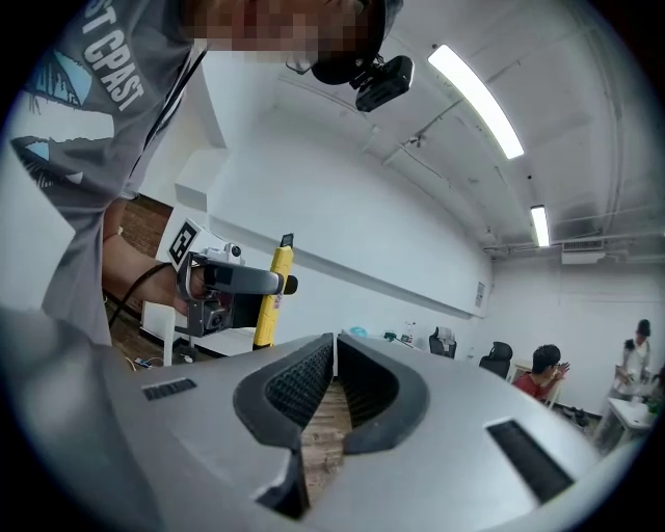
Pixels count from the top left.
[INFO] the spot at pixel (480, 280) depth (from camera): 2.87 metres
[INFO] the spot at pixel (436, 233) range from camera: 2.27 metres
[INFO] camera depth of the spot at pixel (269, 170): 1.44 metres
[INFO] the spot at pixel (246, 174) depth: 1.37 metres
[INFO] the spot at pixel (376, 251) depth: 1.84 metres
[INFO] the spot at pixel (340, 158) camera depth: 1.72 metres
